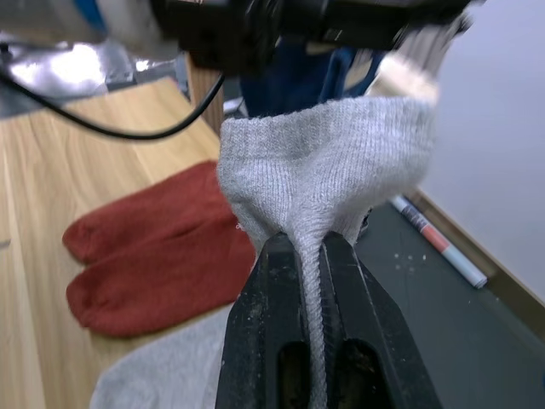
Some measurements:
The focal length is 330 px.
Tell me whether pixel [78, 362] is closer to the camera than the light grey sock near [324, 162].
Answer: No.
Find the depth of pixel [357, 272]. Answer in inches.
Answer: About 2.7 in.
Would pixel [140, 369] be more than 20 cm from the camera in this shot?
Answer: Yes.
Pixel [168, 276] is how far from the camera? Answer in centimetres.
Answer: About 31.4 cm.
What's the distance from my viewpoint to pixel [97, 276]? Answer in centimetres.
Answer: About 29.2 cm.
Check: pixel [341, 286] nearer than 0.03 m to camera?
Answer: No.
